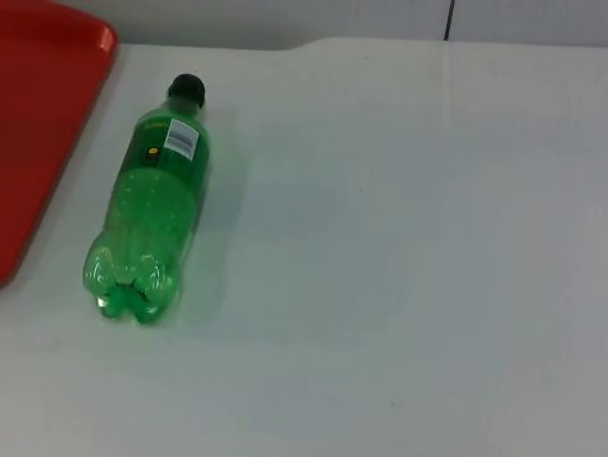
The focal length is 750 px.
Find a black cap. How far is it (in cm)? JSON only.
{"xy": [186, 87], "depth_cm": 62.3}
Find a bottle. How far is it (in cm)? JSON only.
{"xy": [135, 258], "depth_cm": 48.3}
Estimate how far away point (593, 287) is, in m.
0.515
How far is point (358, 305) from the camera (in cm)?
51.2
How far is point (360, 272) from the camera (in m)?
0.532
